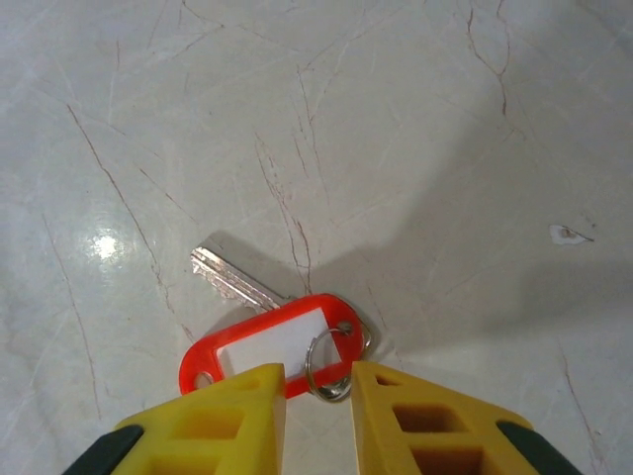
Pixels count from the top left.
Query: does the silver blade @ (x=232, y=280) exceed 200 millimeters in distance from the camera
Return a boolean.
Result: false
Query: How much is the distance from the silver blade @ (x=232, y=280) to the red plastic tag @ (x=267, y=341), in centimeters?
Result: approximately 1.9 centimeters
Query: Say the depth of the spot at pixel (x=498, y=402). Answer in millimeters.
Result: approximately 99 millimeters
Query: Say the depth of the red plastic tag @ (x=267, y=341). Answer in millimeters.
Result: approximately 100 millimeters
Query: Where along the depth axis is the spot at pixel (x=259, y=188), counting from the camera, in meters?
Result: approximately 0.108 meters
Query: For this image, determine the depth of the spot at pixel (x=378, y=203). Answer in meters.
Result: approximately 0.107 meters
